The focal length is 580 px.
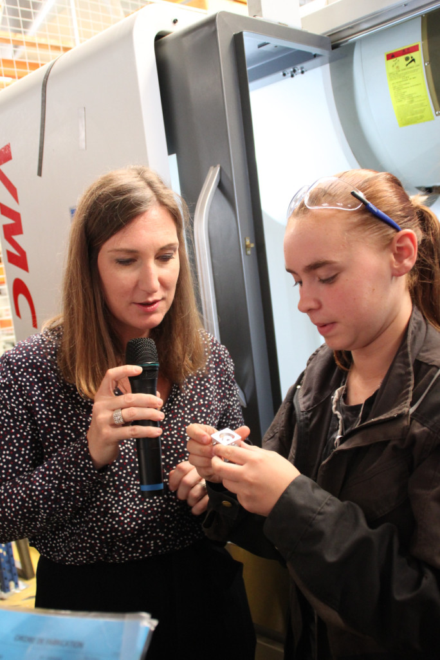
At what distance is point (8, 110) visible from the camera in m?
2.06

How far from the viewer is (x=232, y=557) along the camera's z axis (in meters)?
1.32

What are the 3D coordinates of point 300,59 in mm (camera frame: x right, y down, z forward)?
(251, -849, 1830)

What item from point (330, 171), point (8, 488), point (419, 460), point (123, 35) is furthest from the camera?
point (330, 171)

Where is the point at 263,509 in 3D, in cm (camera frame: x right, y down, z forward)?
(7, 28, 92)

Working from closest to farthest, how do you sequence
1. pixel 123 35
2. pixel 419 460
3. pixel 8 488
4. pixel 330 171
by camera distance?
pixel 419 460
pixel 8 488
pixel 123 35
pixel 330 171

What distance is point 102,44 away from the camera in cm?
165

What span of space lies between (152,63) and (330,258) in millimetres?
966

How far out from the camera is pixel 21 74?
247 cm

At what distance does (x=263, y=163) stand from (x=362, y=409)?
3.92ft

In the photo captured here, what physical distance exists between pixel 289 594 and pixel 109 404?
578mm

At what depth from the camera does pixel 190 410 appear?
1.27 meters

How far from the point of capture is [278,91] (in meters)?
1.95

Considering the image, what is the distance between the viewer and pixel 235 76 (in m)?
1.55

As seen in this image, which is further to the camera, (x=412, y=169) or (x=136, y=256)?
(x=412, y=169)

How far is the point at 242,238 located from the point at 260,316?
0.23m

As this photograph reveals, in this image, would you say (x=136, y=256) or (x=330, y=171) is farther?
(x=330, y=171)

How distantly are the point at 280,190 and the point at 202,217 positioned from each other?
59 centimetres

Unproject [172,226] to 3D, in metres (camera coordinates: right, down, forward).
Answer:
(-0.10, -0.23, 1.27)

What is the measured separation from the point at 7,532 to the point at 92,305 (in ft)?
1.57

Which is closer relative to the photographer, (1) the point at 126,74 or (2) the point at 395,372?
(2) the point at 395,372

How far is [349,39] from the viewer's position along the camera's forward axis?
1777mm

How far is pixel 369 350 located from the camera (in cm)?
106
